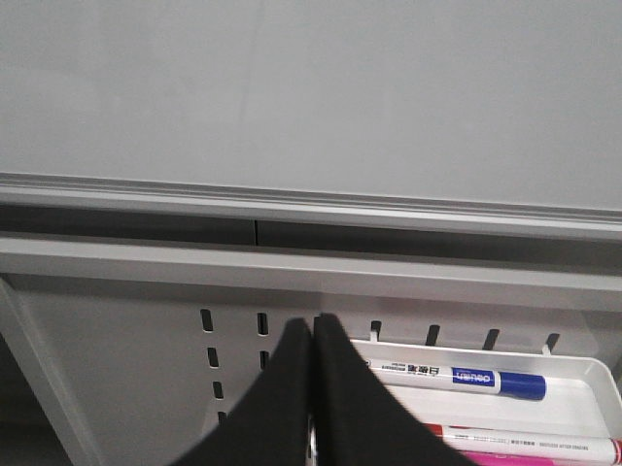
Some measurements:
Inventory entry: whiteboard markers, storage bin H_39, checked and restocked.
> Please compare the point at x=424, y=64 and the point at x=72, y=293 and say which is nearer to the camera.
point at x=424, y=64
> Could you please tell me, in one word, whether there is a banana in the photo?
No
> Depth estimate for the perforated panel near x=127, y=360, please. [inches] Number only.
14.3
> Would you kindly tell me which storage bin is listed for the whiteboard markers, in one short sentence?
The storage bin listed is H_39.
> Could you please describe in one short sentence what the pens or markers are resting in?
They are resting in a white tray.
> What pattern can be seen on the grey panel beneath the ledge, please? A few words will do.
Rows of dark vertical slots
